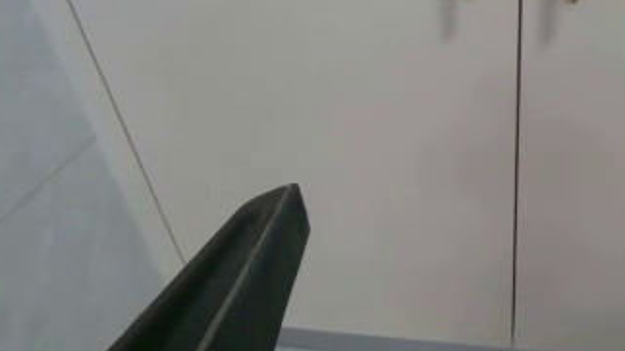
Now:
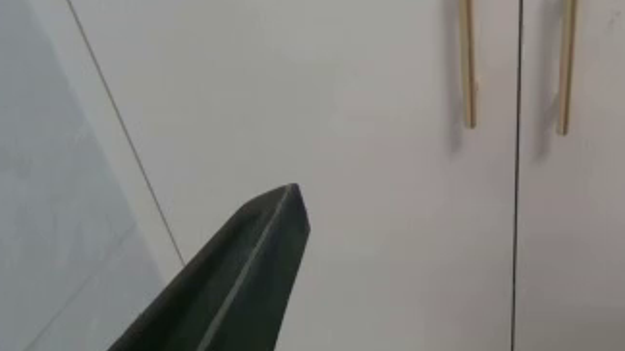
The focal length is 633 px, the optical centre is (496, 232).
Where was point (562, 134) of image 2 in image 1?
[572, 2]
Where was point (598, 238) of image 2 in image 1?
[610, 143]
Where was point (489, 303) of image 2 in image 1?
[487, 227]
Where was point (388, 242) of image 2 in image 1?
[376, 152]
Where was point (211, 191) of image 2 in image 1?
[177, 92]
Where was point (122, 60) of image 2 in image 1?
out of view
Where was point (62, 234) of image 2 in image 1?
[4, 129]
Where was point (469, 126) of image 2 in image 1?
out of view
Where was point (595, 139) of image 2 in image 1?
[608, 18]
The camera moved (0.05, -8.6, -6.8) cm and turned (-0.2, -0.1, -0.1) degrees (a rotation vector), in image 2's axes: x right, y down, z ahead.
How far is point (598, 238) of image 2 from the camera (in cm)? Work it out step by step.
Match in image 1: (610, 143)
Lens distortion: small
Without the rotation = (610, 143) rotated by (0.2, 0.1, 0.1) degrees = (611, 141)
Parallax in y = 141 - 238 = -97 px
Pixels from centre = 141 - 232 = -91 px
Depth = (focal length * move down - pixels from centre * move ahead) / parallax = (633 * (-8.6) - (-91) * (-6.8)) / (-97) = (-5443.8 - 618.8) / (-97) = -6062.6 / (-97) = 62.5 cm
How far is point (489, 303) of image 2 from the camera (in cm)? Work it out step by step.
Match in image 1: (487, 227)
Lens distortion: small
Without the rotation = (487, 227) rotated by (0.2, 0.1, 0.1) degrees = (488, 225)
Parallax in y = 225 - 303 = -78 px
Pixels from centre = 225 - 232 = -7 px
Depth = (focal length * move down - pixels from centre * move ahead) / parallax = (633 * (-8.6) - (-7) * (-6.8)) / (-78) = (-5443.8 - 47.6) / (-78) = -5491.4 / (-78) = 70.4 cm
